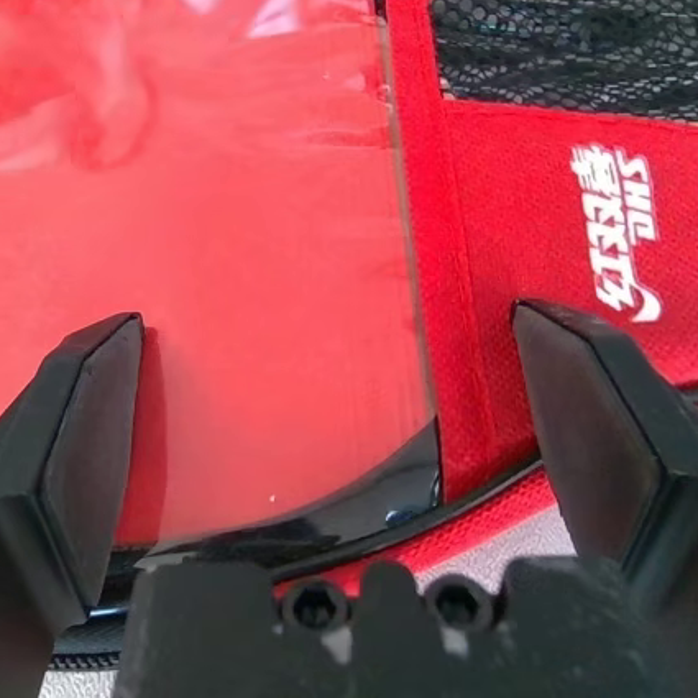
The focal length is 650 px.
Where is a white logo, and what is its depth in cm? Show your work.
Location: (618, 230)
Endpoints: (586, 239), (655, 225)
Apparent size = √((655 - 586)² + (239 - 225)²) = 70 px
Real size ≈ 1.6 cm
Distance from the camera = focal length · real size / apparent size = 650 · 1.6 / 70 = 14.9 cm
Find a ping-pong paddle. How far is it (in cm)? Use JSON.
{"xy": [86, 224], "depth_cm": 14.3}
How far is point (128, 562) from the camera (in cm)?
11.2
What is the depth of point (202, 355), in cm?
12.9
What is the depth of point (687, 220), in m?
0.138
